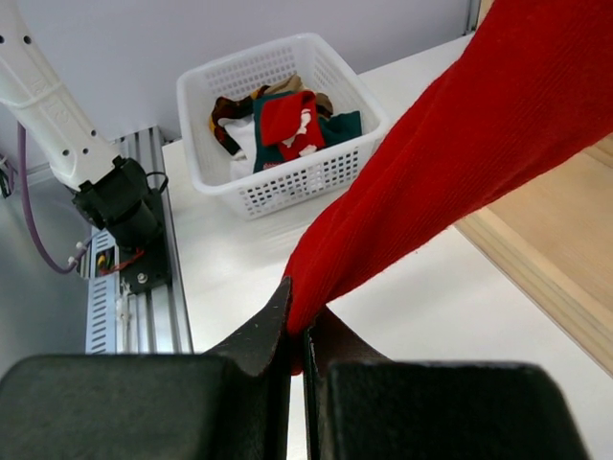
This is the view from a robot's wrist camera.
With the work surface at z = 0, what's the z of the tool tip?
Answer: 0.266m
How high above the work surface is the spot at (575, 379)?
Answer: 0.000m
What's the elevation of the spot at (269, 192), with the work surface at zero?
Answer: 0.057m
